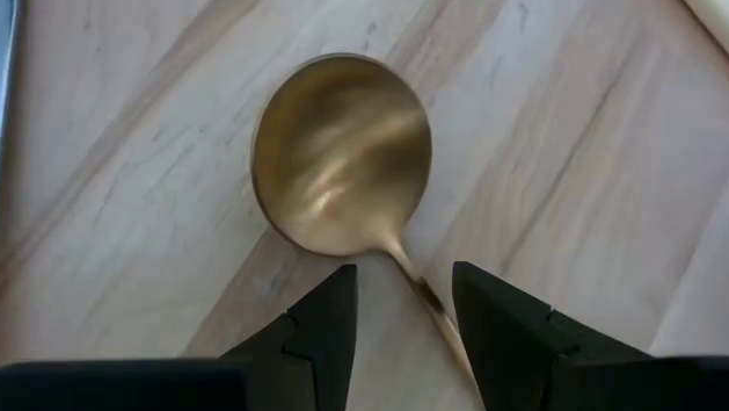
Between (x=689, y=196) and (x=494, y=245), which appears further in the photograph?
(x=689, y=196)

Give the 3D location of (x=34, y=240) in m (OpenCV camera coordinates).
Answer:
(-0.077, 0.008, 0.087)

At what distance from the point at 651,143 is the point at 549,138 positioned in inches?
1.86

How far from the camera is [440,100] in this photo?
0.379 ft

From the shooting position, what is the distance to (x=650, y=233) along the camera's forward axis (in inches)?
5.50

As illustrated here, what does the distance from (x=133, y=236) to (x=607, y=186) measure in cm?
15.1

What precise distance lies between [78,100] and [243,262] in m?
0.06

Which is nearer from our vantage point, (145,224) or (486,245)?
(145,224)

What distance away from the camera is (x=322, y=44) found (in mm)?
105

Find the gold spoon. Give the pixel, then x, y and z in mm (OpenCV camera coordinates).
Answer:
(340,154), at (-6, -13, 98)

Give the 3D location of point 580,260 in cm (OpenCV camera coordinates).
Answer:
(7.6, 1.9, 13.1)

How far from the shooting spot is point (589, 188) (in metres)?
0.13

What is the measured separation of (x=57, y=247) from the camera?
8.8 centimetres

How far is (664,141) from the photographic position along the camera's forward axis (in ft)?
0.46

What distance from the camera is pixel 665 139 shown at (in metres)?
0.14

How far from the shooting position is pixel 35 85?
8.7 centimetres

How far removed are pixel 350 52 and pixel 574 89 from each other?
80mm

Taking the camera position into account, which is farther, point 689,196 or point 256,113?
point 689,196
